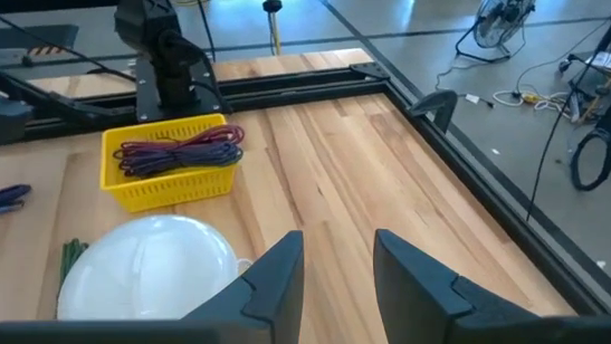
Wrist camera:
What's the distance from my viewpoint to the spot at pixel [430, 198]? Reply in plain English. Its depth is about 0.49 m.
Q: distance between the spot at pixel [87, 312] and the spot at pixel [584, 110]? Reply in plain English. Somewhere around 2.80 m.
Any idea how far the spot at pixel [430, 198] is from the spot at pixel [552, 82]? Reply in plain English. It comes to 2.78 m.
